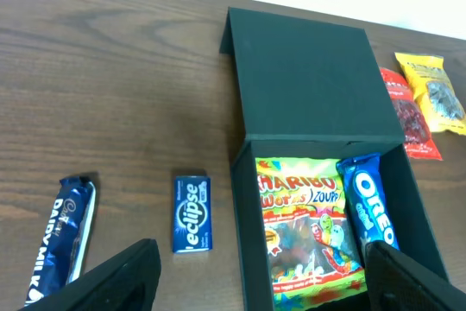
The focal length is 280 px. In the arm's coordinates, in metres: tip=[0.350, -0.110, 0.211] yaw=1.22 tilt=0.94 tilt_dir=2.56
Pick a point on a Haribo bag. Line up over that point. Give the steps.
Haribo bag: at (317, 271)
Where the gripper would land: (191, 277)
Gap right in the picture ~ 0.122 m
Gap up in the picture ~ 0.008 m
Picture right, in the arm's axes = (cos(yaw), sin(yaw)) = (cos(1.22), sin(1.22)) = (0.344, 0.939)
Picture up, in the arm's axes = (-sin(yaw), cos(yaw)) = (-0.939, 0.344)
Move = gap right * picture right + gap up * picture up = 0.122 * (0.344, 0.939) + 0.008 * (-0.939, 0.344) = (0.034, 0.117) m
Goal = tip + move = (0.350, -0.110) + (0.034, 0.117) = (0.384, 0.007) m
Distance to move = sqrt(0.034**2 + 0.117**2) = 0.122 m
Lined up already (within 0.02 m)? 0.122 >= 0.02, so no
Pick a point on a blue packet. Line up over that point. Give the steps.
Blue packet: at (359, 168)
Where the gripper would land: (191, 277)
Gap right in the picture ~ 0.185 m
Gap up in the picture ~ 0.129 m
Picture right, in the arm's axes = (cos(yaw), sin(yaw)) = (cos(1.22), sin(1.22)) = (0.344, 0.939)
Picture up, in the arm's axes = (-sin(yaw), cos(yaw)) = (-0.939, 0.344)
Move = gap right * picture right + gap up * picture up = 0.185 * (0.344, 0.939) + 0.129 * (-0.939, 0.344) = (-0.057, 0.218) m
Goal = tip + move = (0.350, -0.110) + (-0.057, 0.218) = (0.293, 0.108) m
Distance to move = sqrt((-0.057)**2 + 0.218**2) = 0.225 m
Lined up already (within 0.02 m)? 0.225 >= 0.02, so no
